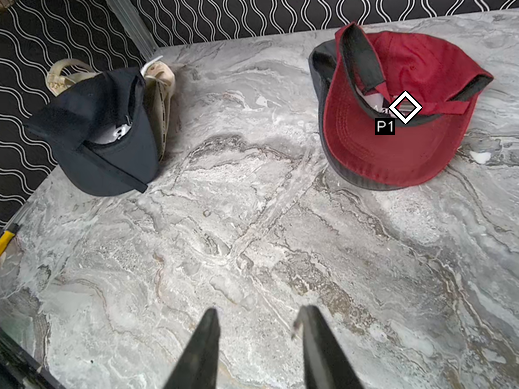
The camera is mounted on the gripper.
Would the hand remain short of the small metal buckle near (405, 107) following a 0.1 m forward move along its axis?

yes

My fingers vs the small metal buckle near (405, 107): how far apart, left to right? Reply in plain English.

The left-right offset of the small metal buckle near (405, 107) with respect to the end effector is 0.193 m right.

